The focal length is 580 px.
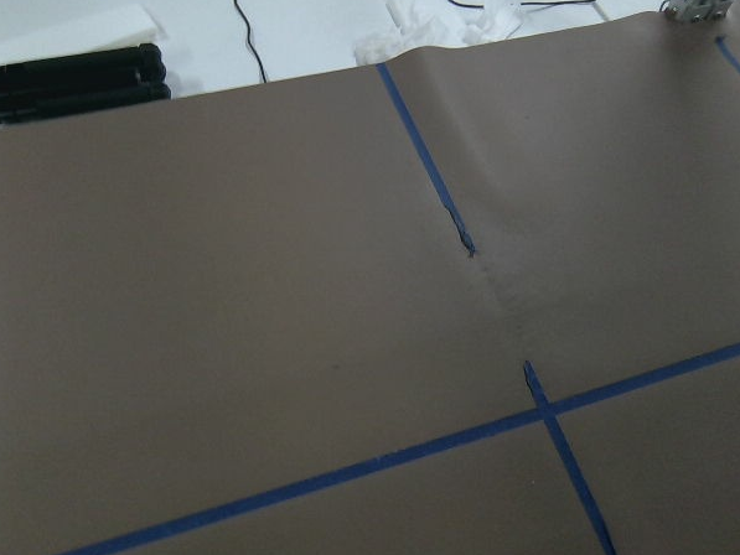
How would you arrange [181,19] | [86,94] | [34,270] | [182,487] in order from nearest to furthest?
[182,487], [34,270], [86,94], [181,19]

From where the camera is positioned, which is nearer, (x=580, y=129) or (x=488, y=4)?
(x=580, y=129)

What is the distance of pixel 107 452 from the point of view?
16.06 inches

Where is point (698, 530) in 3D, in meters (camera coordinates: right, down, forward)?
(0.235, 0.181, 0.409)

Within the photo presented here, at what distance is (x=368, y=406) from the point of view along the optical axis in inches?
17.19

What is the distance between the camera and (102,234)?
0.495m

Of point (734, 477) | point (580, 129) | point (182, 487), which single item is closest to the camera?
point (182, 487)

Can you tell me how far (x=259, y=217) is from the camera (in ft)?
1.687

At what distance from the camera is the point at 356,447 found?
0.422 metres

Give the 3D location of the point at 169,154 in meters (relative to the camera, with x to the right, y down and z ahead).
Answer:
(-0.188, -0.116, 0.541)

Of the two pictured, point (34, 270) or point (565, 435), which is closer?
point (565, 435)

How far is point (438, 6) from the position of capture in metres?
0.820

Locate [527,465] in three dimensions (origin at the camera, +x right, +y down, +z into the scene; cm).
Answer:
(11.6, 13.8, 42.4)

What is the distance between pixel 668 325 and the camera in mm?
488

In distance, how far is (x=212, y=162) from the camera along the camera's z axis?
21.26 inches

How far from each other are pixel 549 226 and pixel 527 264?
0.049 m

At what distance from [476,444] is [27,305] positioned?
1.209ft

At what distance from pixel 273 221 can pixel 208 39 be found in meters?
0.379

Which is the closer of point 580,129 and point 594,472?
point 594,472

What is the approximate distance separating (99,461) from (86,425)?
2.9 centimetres

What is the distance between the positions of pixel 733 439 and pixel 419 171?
342 mm

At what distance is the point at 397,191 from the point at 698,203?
0.290m

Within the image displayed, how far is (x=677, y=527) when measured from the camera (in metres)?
0.410
